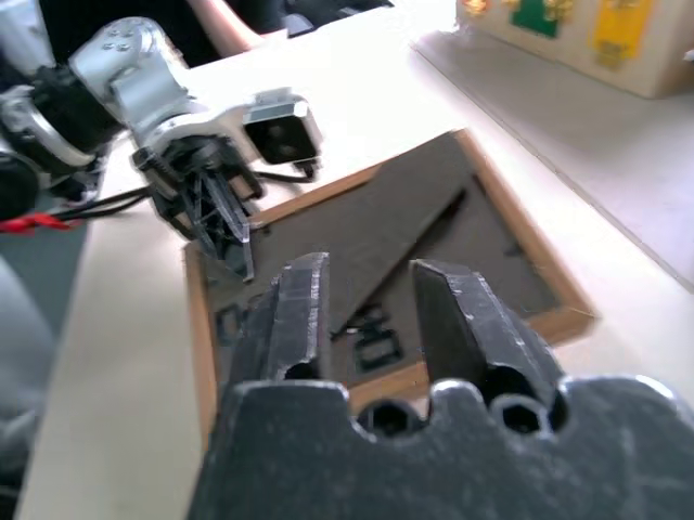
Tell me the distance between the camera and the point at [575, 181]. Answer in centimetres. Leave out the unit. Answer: 31.6
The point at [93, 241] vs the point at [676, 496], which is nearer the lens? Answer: point at [676, 496]
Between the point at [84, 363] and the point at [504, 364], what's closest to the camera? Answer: point at [504, 364]
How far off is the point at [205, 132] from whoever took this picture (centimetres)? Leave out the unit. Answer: 25.9
